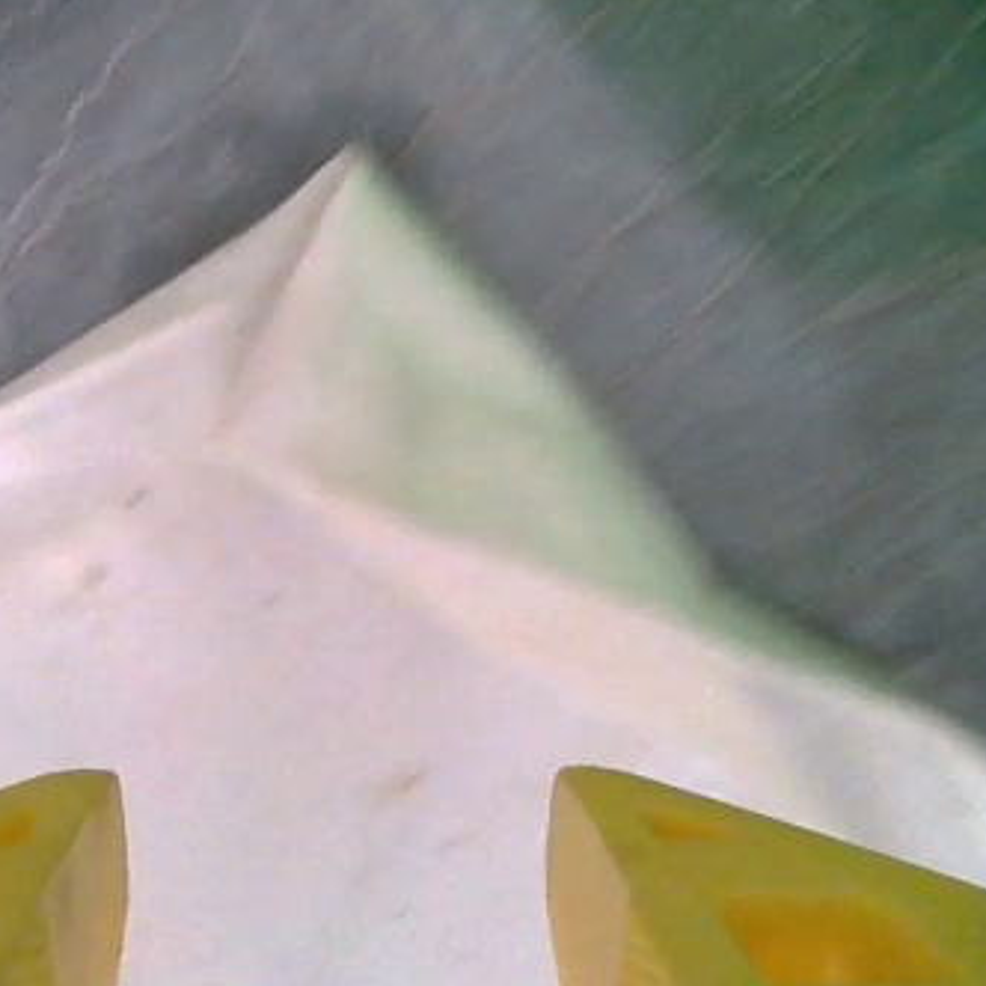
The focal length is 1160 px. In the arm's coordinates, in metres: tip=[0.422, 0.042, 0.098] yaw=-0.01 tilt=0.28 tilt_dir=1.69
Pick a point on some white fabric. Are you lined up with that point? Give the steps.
White fabric: pixel (298, 556)
Spot straight below the gripper: (356, 529)
Error right in the image ≈ -0.008 m
Error up in the image ≈ -0.004 m
Image right, in the arm's axes = (cos(yaw), sin(yaw)) = (cos(-0.01), sin(-0.01)) = (1.000, -0.010)
Image up, in the arm's axes = (-sin(yaw), cos(yaw)) = (0.010, 1.000)
Move = error right × image right + error up × image up = -0.008 × (1.000, -0.010) + (-0.004) × (0.010, 1.000) = (-0.008, -0.004) m
Target = tip + move = (0.422, 0.042) + (-0.008, -0.004) = (0.414, 0.038) m
Length of the move = √((-0.008)² + (-0.004)²) = 0.009 m
Lined up (within 0.02 m)? 0.009 < 0.02, so yes
